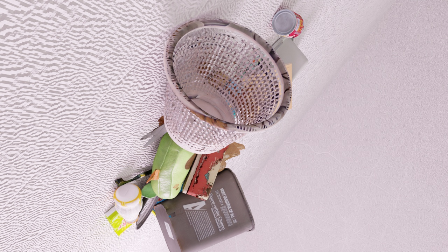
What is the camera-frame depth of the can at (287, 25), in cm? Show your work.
Edges: (271, 23), (303, 23)
Real size across the line of sight ≈ 8.4 cm
Size in pixels = 303 - 271 = 32 px
Focal length ≈ 320 px
Depth = focal length × real size / size in pixels = 320 × 8.4 / 32 = 84.0 cm
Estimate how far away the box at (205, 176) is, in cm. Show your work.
Edges: (226, 146), (205, 200)
Real size across the line of sight ≈ 14.8 cm
Size in pixels = √((226 - 205)² + (200 - 146)²) = 58 px
Depth = focal length × real size / size in pixels = 320 × 14.8 / 58 = 81.7 cm
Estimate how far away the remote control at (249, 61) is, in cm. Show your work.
Edges: (236, 67), (265, 67)
Real size across the line of sight ≈ 8.0 cm
Size in pixels = 265 - 236 = 29 px
Depth = focal length × real size / size in pixels = 320 × 8.0 / 29 = 88.3 cm
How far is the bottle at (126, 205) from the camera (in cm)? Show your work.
Edges: (127, 183), (128, 222)
Real size across the line of sight ≈ 9.4 cm
Size in pixels = √((128 - 127)² + (222 - 183)²) = 39 px
Depth = focal length × real size / size in pixels = 320 × 9.4 / 39 = 77.1 cm
